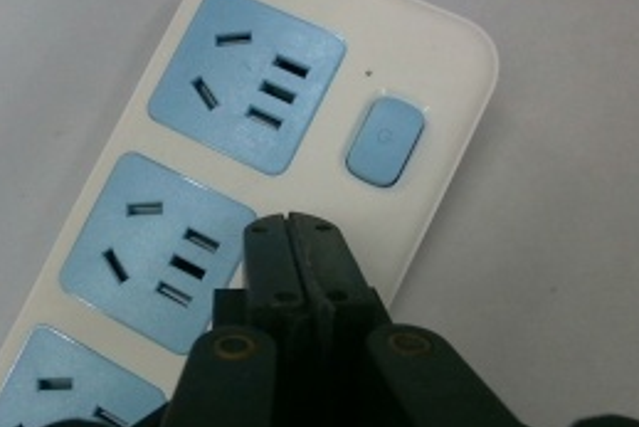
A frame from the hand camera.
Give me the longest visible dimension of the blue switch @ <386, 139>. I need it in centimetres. 1.9
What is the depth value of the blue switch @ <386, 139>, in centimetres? 11.2
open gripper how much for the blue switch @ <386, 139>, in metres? 0.012
